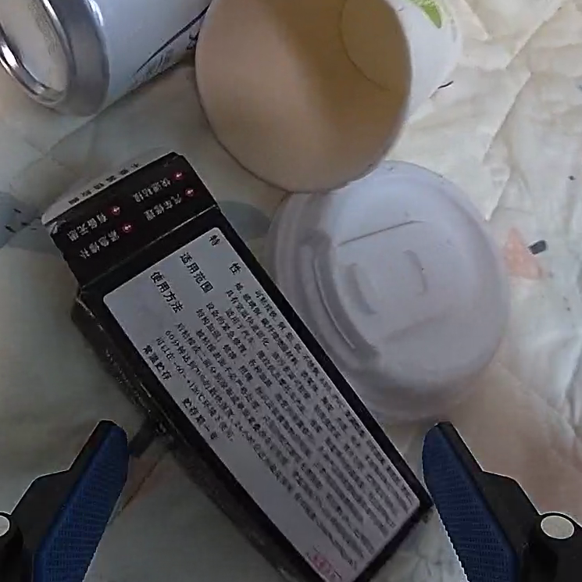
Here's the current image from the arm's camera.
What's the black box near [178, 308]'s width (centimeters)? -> About 4.5 cm, judging by the image.
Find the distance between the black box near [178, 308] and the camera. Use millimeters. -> Approximately 117 mm.
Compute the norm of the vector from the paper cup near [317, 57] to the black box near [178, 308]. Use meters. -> Somewhere around 0.077 m.
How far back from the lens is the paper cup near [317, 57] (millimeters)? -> It's about 119 mm away.
